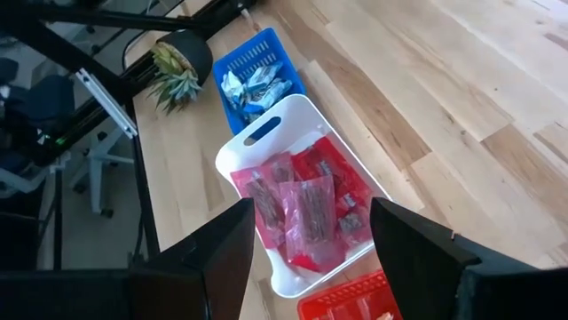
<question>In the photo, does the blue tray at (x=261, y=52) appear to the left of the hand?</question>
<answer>yes</answer>
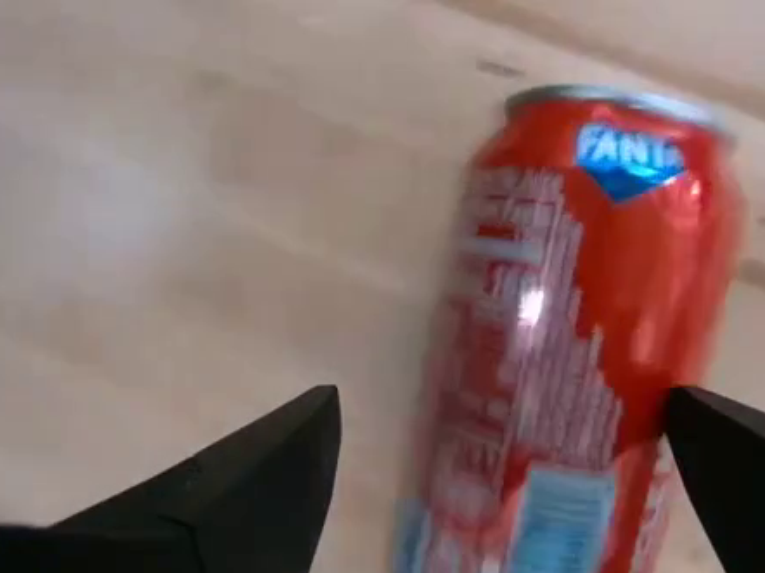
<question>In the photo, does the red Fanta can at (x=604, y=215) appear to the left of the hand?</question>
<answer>no</answer>
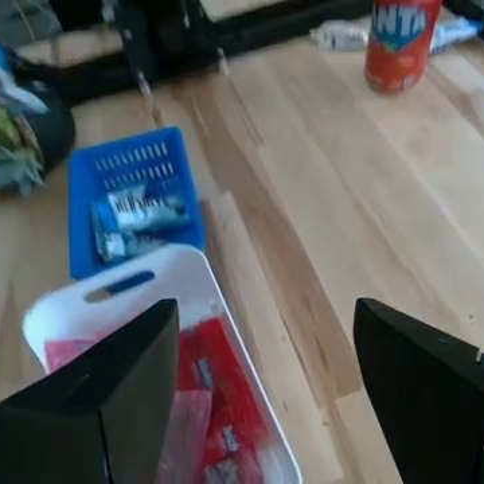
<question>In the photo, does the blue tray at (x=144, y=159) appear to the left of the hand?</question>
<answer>yes</answer>
